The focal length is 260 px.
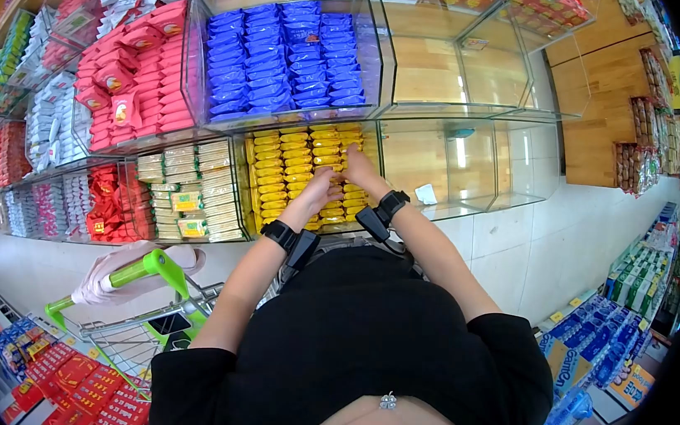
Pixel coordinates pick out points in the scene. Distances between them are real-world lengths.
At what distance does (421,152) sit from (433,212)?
0.192m

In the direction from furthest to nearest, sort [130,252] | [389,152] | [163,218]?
1. [389,152]
2. [163,218]
3. [130,252]

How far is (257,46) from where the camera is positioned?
14.04 inches

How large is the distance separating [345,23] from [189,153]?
1.454 ft

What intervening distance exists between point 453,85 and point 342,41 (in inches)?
13.04

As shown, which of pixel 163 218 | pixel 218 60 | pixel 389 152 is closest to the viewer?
pixel 218 60

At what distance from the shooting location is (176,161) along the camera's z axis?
1.606ft

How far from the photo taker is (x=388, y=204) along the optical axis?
0.438 m

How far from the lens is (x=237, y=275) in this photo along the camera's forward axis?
1.202 feet

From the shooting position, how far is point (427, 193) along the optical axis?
0.755 m

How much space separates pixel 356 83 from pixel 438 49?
11.83 inches

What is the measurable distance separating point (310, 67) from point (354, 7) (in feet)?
0.532

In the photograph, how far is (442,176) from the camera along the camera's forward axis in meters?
0.761

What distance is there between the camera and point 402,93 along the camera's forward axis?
0.553 m

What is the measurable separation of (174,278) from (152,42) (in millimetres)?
407

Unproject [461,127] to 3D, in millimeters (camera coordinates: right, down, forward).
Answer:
(374, -248, 682)

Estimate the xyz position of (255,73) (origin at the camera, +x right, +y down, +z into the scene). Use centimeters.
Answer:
(-14.1, -23.5, 37.1)

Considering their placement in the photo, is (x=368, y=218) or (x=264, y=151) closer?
(x=368, y=218)

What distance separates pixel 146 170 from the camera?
1.580 ft

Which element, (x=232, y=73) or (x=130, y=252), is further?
(x=130, y=252)

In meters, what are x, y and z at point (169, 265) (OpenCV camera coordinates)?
(-0.259, 0.089, 0.325)

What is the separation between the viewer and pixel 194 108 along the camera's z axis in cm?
32.5
